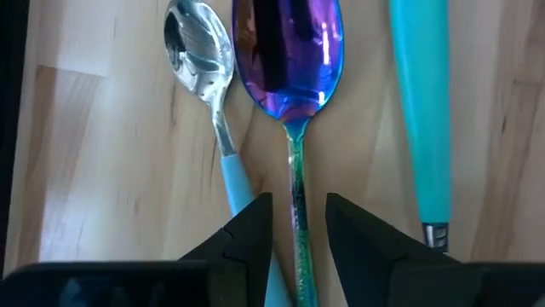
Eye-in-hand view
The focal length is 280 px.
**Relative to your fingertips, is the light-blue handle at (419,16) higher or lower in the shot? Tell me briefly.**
In the shot, the light-blue handle at (419,16) appears higher than the fingertips.

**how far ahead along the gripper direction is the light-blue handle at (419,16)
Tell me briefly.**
1.0 centimeters ahead.

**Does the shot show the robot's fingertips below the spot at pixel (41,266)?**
No.

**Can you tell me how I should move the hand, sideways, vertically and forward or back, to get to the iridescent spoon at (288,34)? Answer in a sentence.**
That's 0.5 centimeters to the left, 6.3 centimeters up and 1.9 centimeters forward.

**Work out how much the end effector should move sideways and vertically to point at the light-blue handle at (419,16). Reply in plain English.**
4.0 centimeters to the right and 6.9 centimeters up, then it's aligned.

